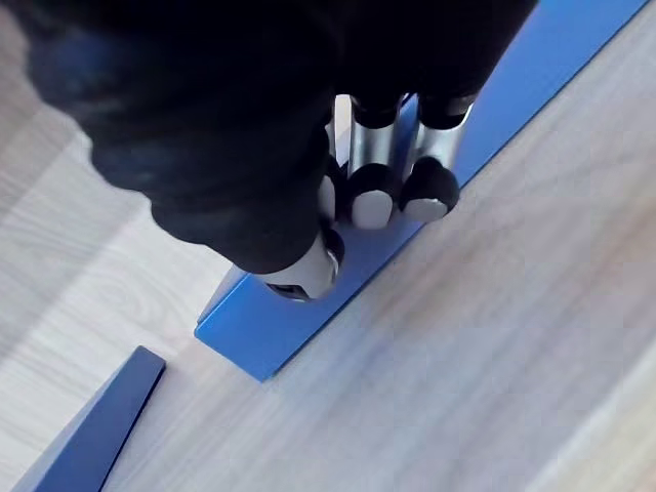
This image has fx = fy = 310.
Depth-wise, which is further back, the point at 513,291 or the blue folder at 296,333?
Between the point at 513,291 and the blue folder at 296,333, the more distant from the lens is the blue folder at 296,333.

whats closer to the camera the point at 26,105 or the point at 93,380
Of the point at 26,105 and the point at 93,380, the camera is closer to the point at 26,105.

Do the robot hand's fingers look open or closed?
The fingers look partly closed, with the thumb near the other fingertips.

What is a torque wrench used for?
It is used to tighten a bolt or nut to a specific torque.

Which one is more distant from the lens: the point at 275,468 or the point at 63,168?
Depth comparison of the point at 275,468 and the point at 63,168: the farther is the point at 63,168.

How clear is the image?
It is somewhat soft and blurry, especially across the wood-grain surface.

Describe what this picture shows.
A black robotic hand with silver-and-black fingers reaches over a long blue object on a pale wood-grain surface, with another blue object at the lower left.

